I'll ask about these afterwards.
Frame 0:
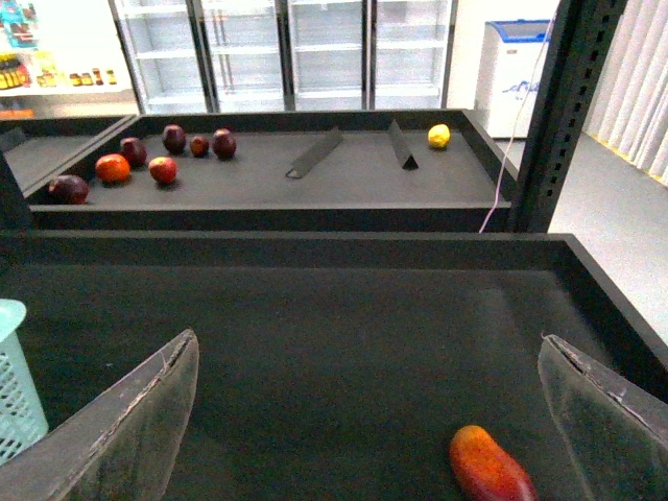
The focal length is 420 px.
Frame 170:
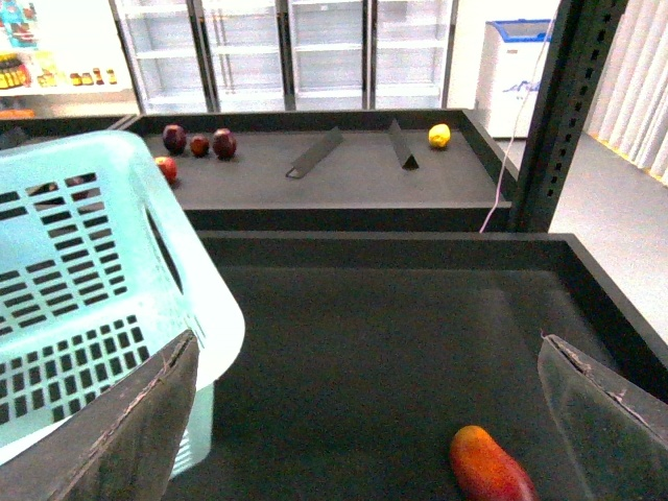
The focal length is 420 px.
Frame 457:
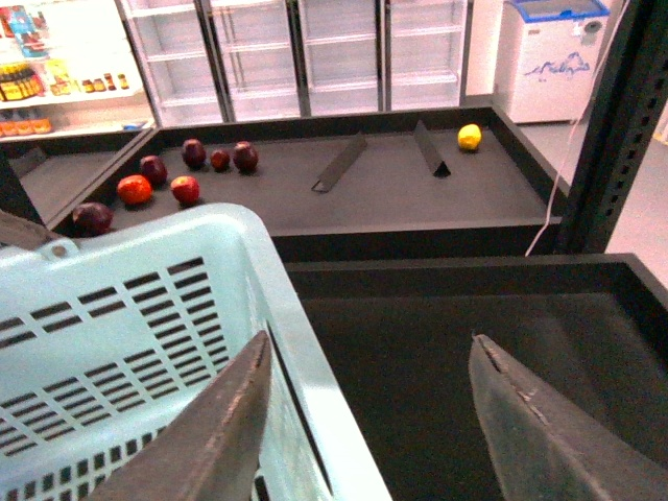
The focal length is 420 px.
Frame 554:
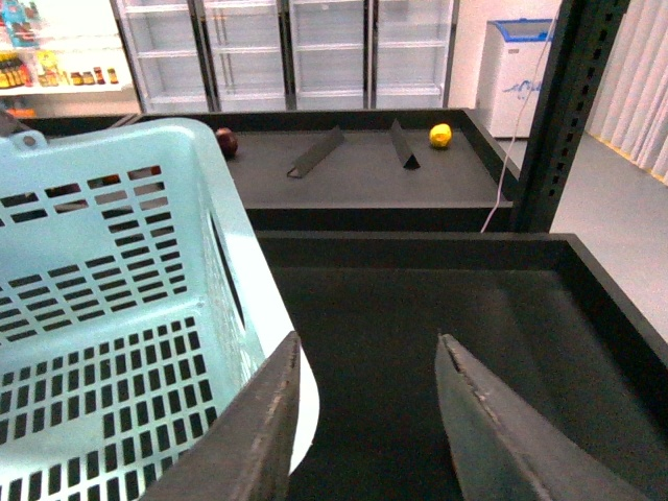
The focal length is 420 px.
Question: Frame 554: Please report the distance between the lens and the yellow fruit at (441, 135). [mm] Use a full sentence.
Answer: The distance from the camera to the yellow fruit at (441, 135) is 1293 mm.

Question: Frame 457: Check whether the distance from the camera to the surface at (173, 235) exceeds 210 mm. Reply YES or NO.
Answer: YES

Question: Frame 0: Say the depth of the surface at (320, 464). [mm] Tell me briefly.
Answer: The depth of the surface at (320, 464) is 486 mm.

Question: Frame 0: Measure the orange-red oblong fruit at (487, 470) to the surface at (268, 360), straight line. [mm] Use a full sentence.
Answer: The vector from the orange-red oblong fruit at (487, 470) to the surface at (268, 360) has a length of 332 mm.

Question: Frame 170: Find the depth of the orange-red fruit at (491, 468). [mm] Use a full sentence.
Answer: In camera coordinates, the orange-red fruit at (491, 468) has a depth of 432 mm.

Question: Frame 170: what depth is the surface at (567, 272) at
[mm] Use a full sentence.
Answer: From the lens, the surface at (567, 272) is about 756 mm away.

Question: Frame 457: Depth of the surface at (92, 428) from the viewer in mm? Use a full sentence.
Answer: From the lens, the surface at (92, 428) is about 366 mm away.

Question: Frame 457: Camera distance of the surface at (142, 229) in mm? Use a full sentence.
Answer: The z-distance from the camera to the surface at (142, 229) is 278 mm.

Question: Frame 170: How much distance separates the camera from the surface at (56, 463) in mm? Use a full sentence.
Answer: Looking through the camera, the surface at (56, 463) is about 60 mm away.

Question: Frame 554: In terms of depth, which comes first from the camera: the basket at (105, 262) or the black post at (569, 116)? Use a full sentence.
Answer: Of the basket at (105, 262) and the black post at (569, 116), the camera is closer to the basket.

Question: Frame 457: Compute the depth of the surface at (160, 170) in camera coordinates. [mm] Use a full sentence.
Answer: The camera is separated from the surface at (160, 170) by 1237 mm.

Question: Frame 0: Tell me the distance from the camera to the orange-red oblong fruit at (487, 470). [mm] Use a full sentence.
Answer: The distance between the lens and the orange-red oblong fruit at (487, 470) is 433 mm.

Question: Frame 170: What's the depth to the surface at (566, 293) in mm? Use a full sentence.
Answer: The range from the camera to the surface at (566, 293) is 742 mm.

